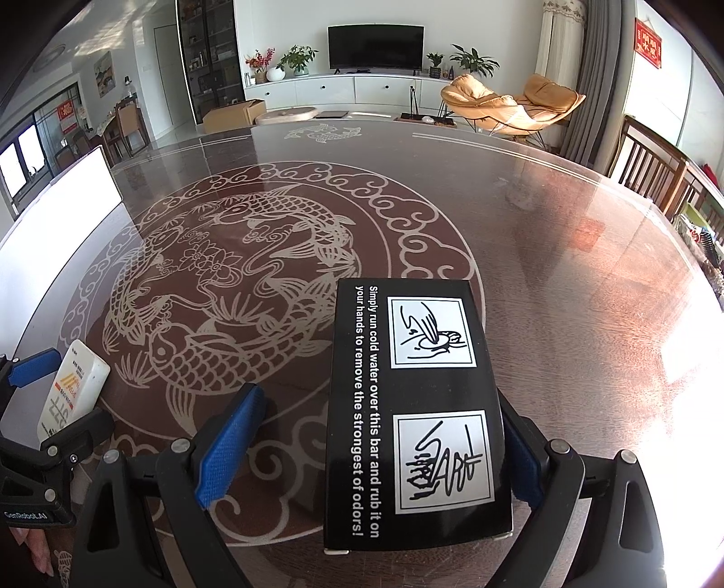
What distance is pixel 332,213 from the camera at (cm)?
19.9 centimeters
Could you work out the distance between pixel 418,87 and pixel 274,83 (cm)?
139.8 centimeters
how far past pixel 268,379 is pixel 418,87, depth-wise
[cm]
170.3 centimeters
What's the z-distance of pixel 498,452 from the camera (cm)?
7.4 centimeters
